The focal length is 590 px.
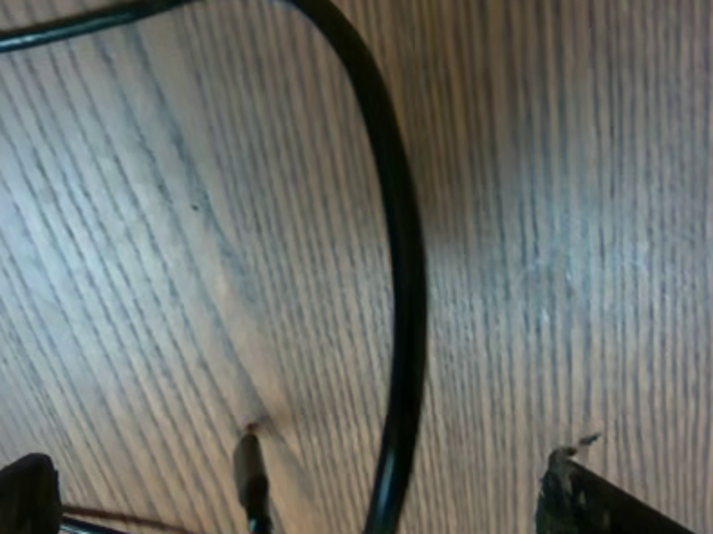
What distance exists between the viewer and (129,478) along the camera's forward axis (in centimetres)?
19.9

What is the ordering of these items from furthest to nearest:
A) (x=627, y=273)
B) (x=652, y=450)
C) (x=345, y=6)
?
(x=652, y=450) > (x=627, y=273) > (x=345, y=6)

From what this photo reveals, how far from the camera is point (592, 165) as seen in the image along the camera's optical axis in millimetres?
150

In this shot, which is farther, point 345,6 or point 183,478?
point 183,478

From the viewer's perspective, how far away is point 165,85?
147 millimetres

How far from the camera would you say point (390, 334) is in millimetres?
171

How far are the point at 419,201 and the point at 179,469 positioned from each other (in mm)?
123

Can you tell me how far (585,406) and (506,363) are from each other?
0.027 meters

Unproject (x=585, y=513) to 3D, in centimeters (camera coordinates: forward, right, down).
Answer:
(8.4, 3.2, 3.4)

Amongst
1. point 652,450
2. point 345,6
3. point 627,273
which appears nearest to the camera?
point 345,6

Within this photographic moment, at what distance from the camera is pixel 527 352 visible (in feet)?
0.558

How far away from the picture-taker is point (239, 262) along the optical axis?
0.165 m

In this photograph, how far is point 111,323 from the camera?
0.574 feet

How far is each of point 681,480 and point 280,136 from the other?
156mm

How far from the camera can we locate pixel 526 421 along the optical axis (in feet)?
0.587

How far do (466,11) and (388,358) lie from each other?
0.093 m

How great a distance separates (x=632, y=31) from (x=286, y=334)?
0.115m

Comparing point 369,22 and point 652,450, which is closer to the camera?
point 369,22

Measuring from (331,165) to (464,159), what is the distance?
0.110 ft

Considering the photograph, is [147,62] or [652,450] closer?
[147,62]

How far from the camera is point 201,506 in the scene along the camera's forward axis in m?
0.201

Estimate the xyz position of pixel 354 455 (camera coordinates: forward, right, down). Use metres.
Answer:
(0.188, -0.001, 0.061)

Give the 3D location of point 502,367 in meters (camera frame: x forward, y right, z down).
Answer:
(0.172, 0.042, 0.029)
